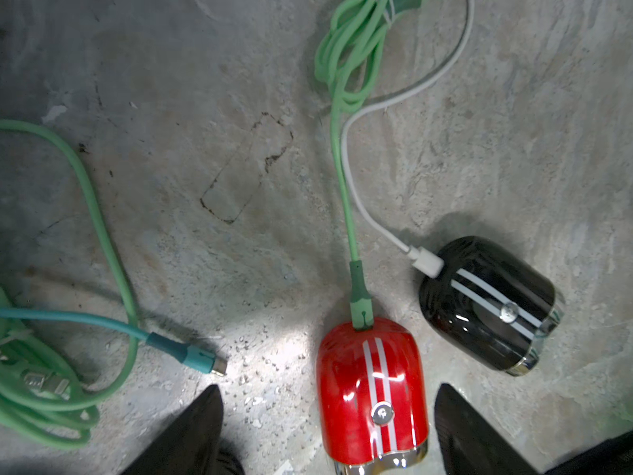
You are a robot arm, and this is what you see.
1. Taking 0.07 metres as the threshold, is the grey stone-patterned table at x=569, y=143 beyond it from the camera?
Yes.
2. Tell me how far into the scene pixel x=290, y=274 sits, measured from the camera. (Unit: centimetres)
14.4 centimetres.
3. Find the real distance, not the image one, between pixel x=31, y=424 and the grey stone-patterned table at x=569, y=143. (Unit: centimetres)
31.4 centimetres.
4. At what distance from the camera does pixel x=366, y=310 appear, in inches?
5.2 inches.
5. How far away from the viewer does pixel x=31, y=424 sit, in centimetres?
11.5 centimetres.
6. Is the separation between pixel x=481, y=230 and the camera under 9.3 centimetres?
No.
